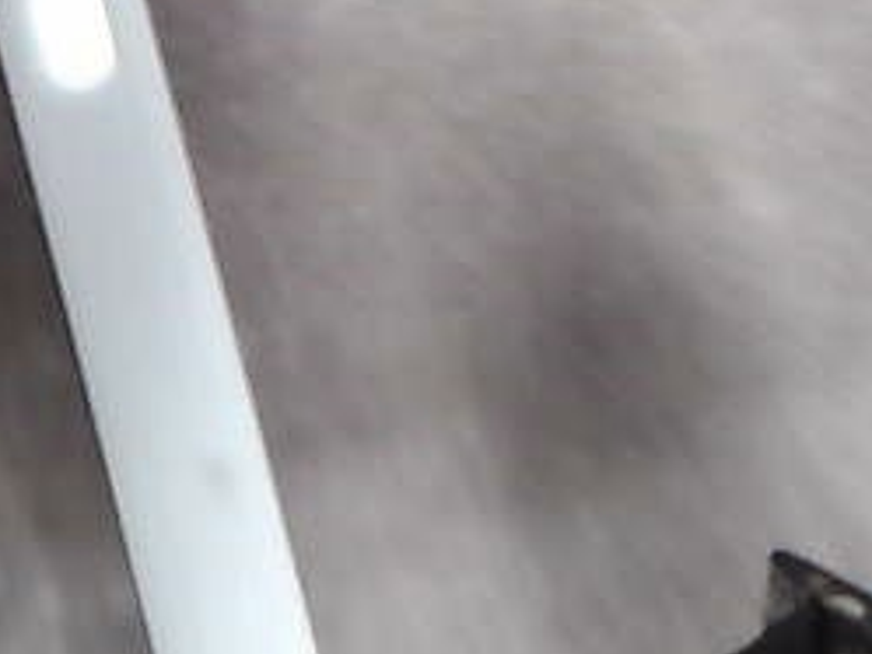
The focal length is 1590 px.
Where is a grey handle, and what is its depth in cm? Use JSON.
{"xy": [155, 365], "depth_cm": 18.6}
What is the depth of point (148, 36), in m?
0.194
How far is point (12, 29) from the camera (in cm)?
19.4
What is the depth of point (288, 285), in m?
0.204
